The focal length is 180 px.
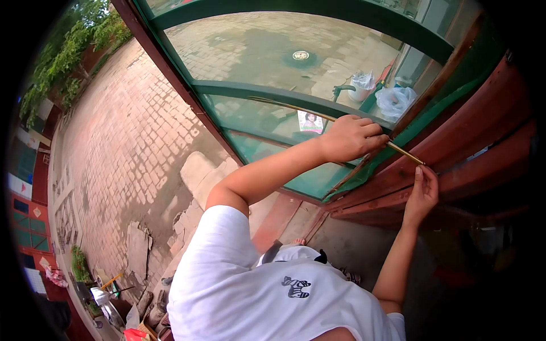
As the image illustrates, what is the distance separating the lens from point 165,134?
238.1cm

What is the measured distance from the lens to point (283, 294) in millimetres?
186

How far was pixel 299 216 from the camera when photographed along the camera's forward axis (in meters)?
1.50

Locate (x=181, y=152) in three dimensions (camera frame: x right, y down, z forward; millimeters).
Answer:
(-1315, -346, 2207)

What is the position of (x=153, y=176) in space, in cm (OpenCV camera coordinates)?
(-186.0, 0.5, 221.2)

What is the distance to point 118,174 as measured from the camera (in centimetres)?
245.2

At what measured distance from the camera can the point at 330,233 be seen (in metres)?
1.43

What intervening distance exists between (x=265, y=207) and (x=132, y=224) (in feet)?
7.63

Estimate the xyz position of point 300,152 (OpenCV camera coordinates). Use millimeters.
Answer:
(48, -45, 315)

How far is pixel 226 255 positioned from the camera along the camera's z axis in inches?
7.94

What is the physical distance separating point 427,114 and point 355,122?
131 mm

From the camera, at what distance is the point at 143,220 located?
6.731ft

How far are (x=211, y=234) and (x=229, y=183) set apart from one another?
0.383 ft

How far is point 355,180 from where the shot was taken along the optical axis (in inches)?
21.74

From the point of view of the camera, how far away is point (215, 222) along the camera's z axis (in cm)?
24.2
